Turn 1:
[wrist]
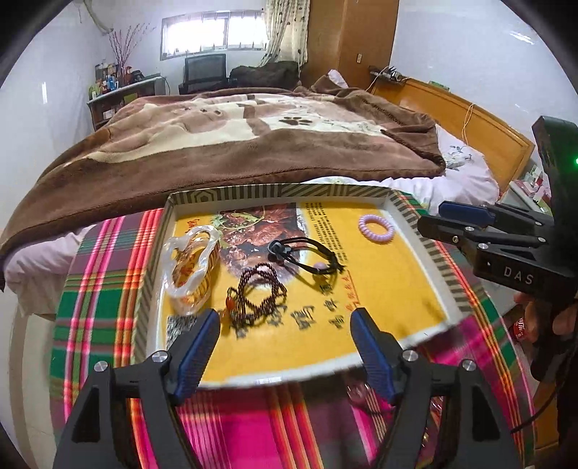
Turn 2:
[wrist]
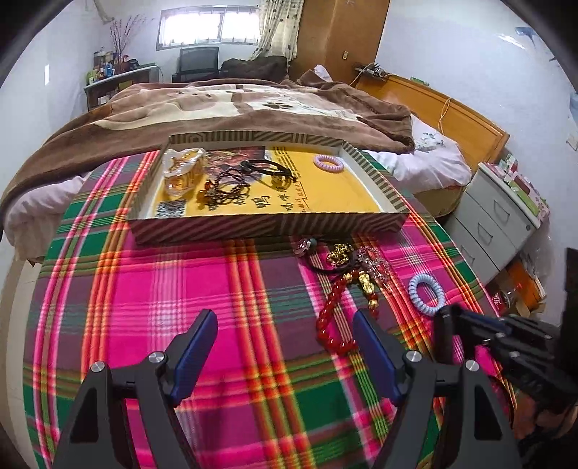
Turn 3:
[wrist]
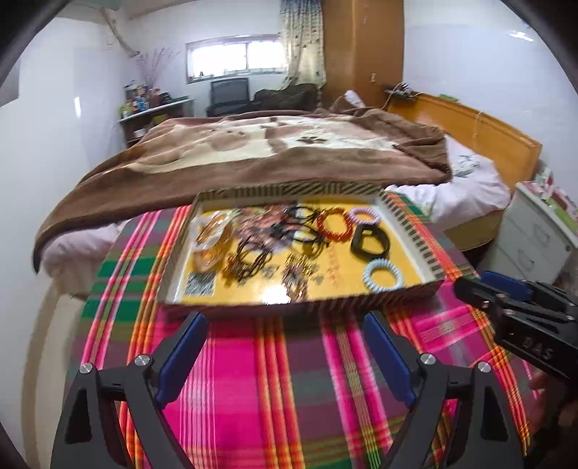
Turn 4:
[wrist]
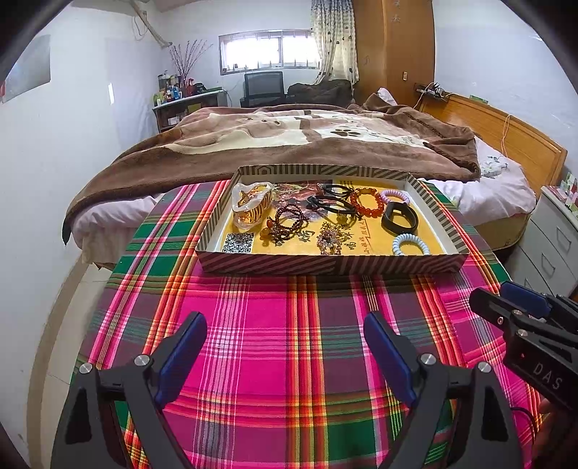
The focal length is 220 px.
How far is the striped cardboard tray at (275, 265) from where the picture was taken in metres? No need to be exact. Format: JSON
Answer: {"answer_m": 0.23}
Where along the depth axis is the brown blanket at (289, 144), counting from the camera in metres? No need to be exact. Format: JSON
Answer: {"answer_m": 0.71}
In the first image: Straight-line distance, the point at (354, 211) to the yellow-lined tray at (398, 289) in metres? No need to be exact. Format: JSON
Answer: {"answer_m": 0.14}
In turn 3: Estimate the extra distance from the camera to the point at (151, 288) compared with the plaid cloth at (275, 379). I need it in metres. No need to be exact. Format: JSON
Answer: {"answer_m": 0.07}
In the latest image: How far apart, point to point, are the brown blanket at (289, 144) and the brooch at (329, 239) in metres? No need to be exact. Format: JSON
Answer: {"answer_m": 0.57}
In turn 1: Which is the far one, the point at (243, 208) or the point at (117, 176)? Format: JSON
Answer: {"answer": "point at (117, 176)"}
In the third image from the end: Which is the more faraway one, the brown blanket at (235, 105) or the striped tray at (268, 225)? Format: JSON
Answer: {"answer": "brown blanket"}
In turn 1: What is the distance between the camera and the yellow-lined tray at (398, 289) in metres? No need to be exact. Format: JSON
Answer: {"answer_m": 0.23}
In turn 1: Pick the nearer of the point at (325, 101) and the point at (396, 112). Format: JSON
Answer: {"answer": "point at (396, 112)"}
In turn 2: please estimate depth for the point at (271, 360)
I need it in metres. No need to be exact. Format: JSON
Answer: {"answer_m": 0.15}
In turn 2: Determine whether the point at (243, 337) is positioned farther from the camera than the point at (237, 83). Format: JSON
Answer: {"answer": false}
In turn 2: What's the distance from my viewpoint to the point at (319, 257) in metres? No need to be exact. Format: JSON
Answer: {"answer_m": 0.22}
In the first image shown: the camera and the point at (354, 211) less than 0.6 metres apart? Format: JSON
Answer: {"answer": true}
